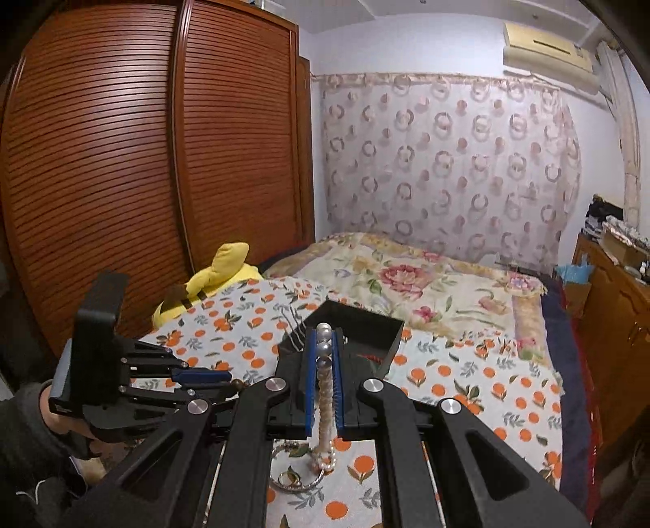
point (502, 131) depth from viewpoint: 1.302 m
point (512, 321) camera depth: 0.778 m
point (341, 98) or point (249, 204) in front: Point (249, 204)
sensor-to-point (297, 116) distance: 1.180 m
